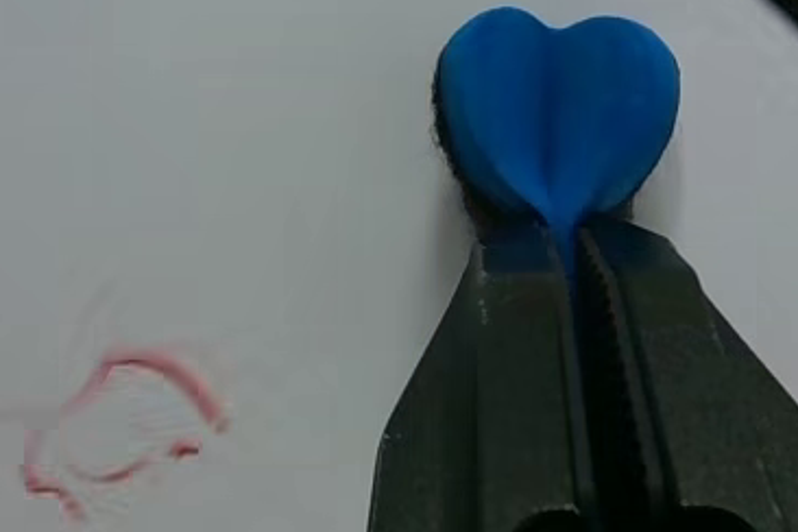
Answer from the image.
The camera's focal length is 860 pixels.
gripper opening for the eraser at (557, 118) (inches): 1.1
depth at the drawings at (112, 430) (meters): 0.117
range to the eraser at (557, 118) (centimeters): 9.9
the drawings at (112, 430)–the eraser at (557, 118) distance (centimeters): 7.5
